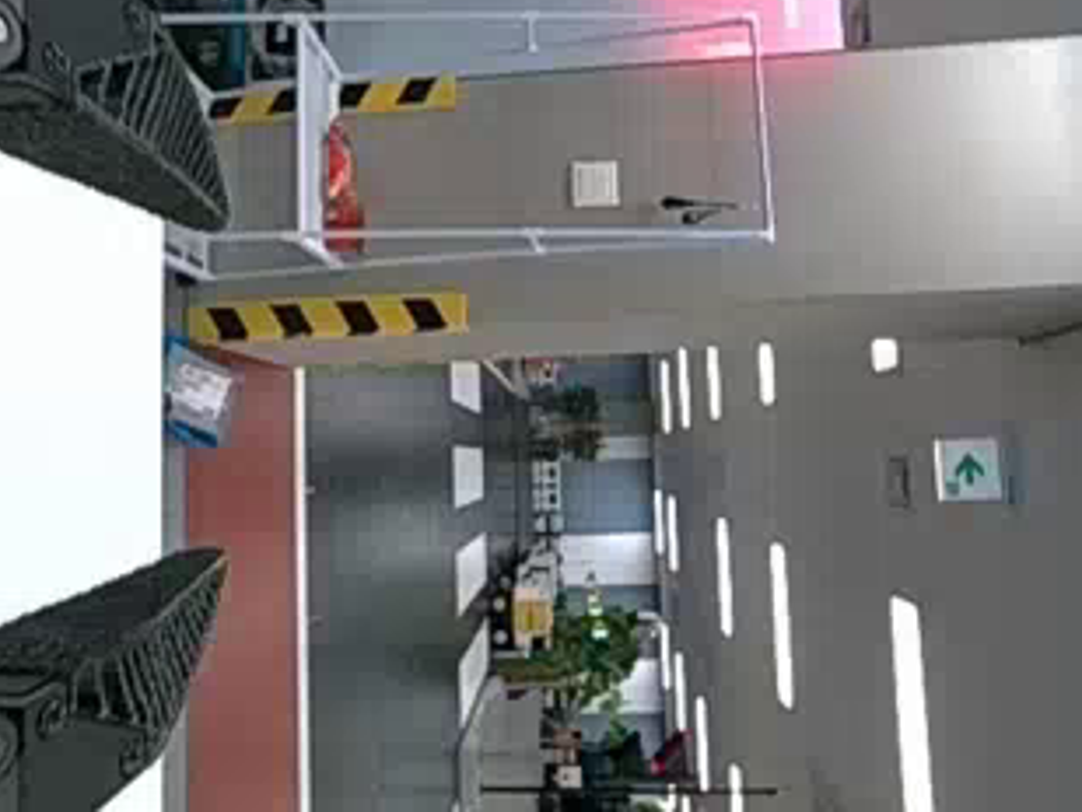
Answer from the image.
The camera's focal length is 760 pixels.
Set the gripper width for the green-and-white sign: how wide is it? Roughly is fine. Answer: 0.2 m
If I'm looking through this camera, how far away is the green-and-white sign? Roughly is fine. Answer: 2.8 m
